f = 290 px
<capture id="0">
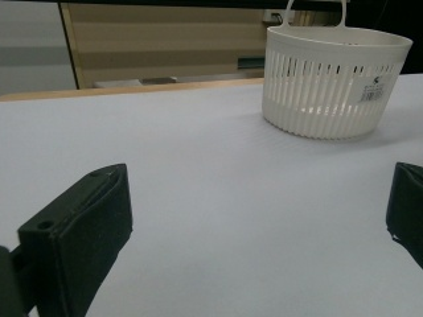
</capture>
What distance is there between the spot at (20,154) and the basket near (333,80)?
I get 300 millimetres.
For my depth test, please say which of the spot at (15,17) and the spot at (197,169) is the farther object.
The more distant is the spot at (15,17).
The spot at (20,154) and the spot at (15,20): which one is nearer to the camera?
The spot at (20,154) is closer to the camera.
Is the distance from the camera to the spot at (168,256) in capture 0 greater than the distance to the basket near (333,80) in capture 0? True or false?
false
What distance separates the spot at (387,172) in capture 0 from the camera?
That's 261 millimetres.
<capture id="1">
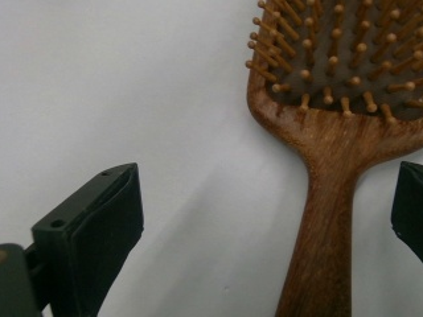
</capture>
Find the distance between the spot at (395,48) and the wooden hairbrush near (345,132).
Somewhere around 33 millimetres.
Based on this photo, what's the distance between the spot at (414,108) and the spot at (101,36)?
Looks like 164 millimetres.
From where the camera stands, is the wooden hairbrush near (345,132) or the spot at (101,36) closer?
Looks like the wooden hairbrush near (345,132).
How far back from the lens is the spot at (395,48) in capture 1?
Around 91 millimetres.
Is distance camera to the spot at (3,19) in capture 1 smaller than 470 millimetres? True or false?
true
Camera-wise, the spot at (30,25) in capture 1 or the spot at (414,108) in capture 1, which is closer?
It looks like the spot at (414,108) in capture 1 is nearer.
